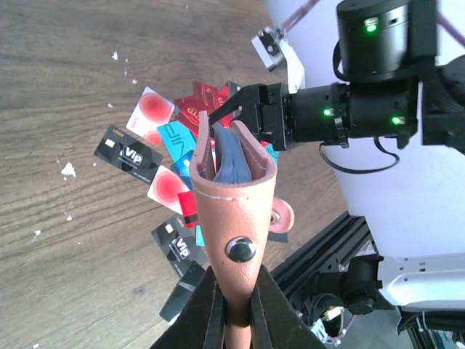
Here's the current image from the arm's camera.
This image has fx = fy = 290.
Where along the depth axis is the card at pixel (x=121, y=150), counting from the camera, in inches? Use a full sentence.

The distance from the camera to the card at pixel (x=121, y=150) is 15.3 inches.

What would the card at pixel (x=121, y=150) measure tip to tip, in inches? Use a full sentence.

Tip to tip, the card at pixel (x=121, y=150) measures about 3.3 inches.

